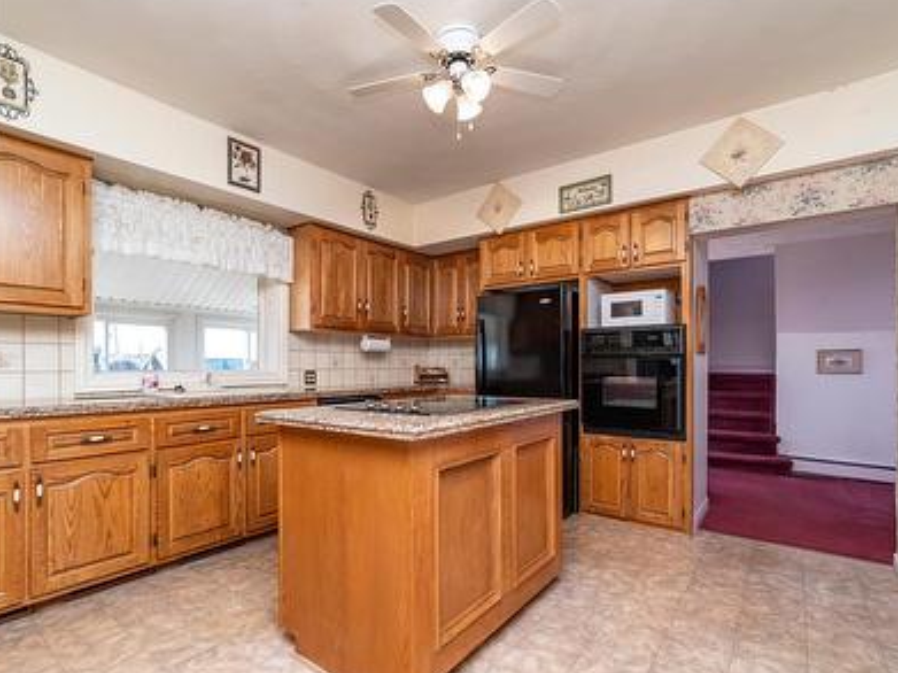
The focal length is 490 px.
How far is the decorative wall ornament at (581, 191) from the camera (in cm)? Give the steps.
Endpoints: (558, 202), (612, 188)
True size ≈ 39.7 cm
Apparent size = √((612 − 558)² + (202 − 188)²) = 56 px
Distance from the camera = focal length × true size / apparent size = 490 × 39.7 / 56 = 347.4 cm
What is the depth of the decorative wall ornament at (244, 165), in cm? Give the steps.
Endpoints: (243, 140), (243, 189)
True size ≈ 31.1 cm
Apparent size = 189 − 140 = 49 px
Distance from the camera = focal length × true size / apparent size = 490 × 31.1 / 49 = 311.0 cm
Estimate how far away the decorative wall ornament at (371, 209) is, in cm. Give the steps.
Endpoints: (368, 188), (372, 230)
True size ≈ 34.3 cm
Apparent size = √((372 − 368)² + (230 − 188)²) = 42 px
Distance from the camera = focal length × true size / apparent size = 490 × 34.3 / 42 = 400.2 cm
